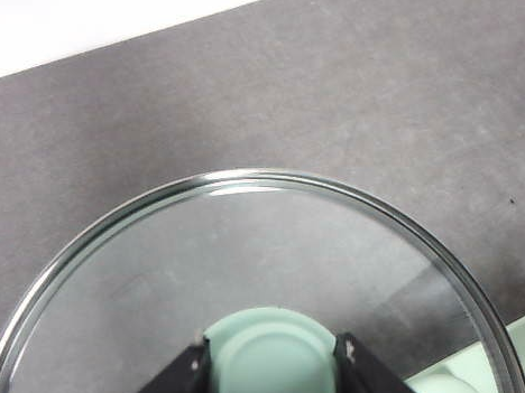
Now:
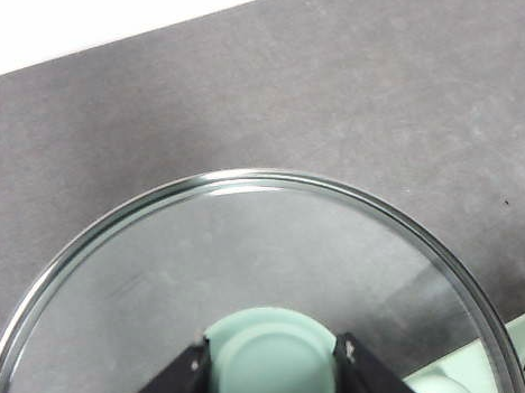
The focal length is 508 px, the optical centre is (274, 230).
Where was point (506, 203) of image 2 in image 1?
[512, 202]
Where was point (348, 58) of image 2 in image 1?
[353, 58]
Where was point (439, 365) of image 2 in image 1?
[445, 364]
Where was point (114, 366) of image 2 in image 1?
[121, 366]
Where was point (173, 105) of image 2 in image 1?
[178, 105]
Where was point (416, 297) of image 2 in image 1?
[422, 296]
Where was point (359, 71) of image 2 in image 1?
[364, 70]
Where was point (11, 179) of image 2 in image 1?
[18, 180]
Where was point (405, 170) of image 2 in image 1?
[410, 170]
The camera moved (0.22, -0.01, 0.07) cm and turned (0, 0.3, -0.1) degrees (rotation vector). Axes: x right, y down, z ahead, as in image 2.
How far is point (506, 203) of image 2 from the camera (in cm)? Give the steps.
In image 1: (512, 202)
Lens distortion: small
With the camera's turn undone = (512, 202) rotated by (0, -0.3, 0.1) degrees = (509, 202)
Shift in x = 509 - 506 = 3 px, too small to triangulate
Estimated depth ≈ 43.6 cm
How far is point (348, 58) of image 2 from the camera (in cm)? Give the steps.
In image 1: (353, 58)
Lens distortion: small
With the camera's turn undone = (353, 58) rotated by (0, -0.3, 0.1) degrees = (351, 58)
Shift in x = 351 - 348 = 3 px, too small to triangulate
Estimated depth ≈ 48.7 cm
